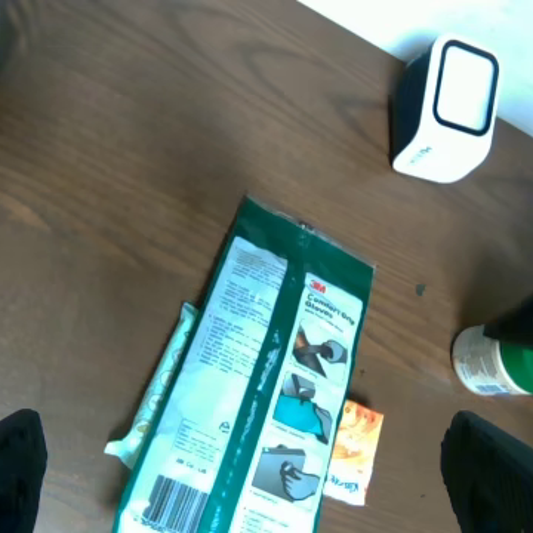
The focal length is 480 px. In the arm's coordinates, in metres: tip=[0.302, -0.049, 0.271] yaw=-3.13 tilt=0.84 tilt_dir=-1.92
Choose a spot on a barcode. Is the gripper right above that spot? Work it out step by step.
Barcode: pixel (156, 504)
Where the gripper would land: (92, 423)
Offset right in the picture ≈ 0.039 m
Offset up in the picture ≈ -0.048 m
Picture right, in the arm's axes = (cos(yaw), sin(yaw)) = (cos(-3.13), sin(-3.13)) = (-1.000, -0.012)
Picture up, in the arm's axes = (-sin(yaw), cos(yaw)) = (0.012, -1.000)
Move = offset right × picture right + offset up × picture up = 0.039 × (-1.000, -0.012) + (-0.048) × (0.012, -1.000) = (-0.040, 0.048) m
Target = tip + move = (0.302, -0.049) + (-0.040, 0.048) = (0.262, -0.001) m
Distance to move = √((-0.040)² + 0.048²) = 0.062 m
Lined up (within 0.02 m)? 0.062 ≥ 0.02, so no
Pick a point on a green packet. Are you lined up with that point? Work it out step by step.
Green packet: pixel (259, 385)
Where the gripper would land: (92, 423)
Offset right in the picture ≈ 0.113 m
Offset up in the picture ≈ 0.028 m
Picture right, in the arm's axes = (cos(yaw), sin(yaw)) = (cos(-3.13), sin(-3.13)) = (-1.000, -0.012)
Picture up, in the arm's axes = (-sin(yaw), cos(yaw)) = (0.012, -1.000)
Move = offset right × picture right + offset up × picture up = 0.113 × (-1.000, -0.012) + 0.028 × (0.012, -1.000) = (-0.113, -0.029) m
Target = tip + move = (0.302, -0.049) + (-0.113, -0.029) = (0.189, -0.078) m
Distance to move = √((-0.113)² + (-0.029)²) = 0.117 m
Lined up (within 0.02 m)? 0.117 ≥ 0.02, so no
